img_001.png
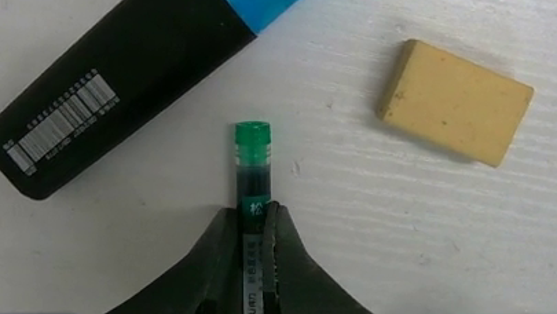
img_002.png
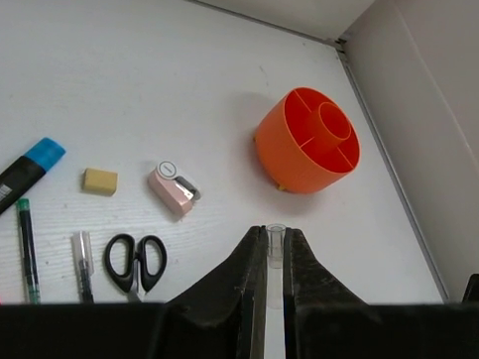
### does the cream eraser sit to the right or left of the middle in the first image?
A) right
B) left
A

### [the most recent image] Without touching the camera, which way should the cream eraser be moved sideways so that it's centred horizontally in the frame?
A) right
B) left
A

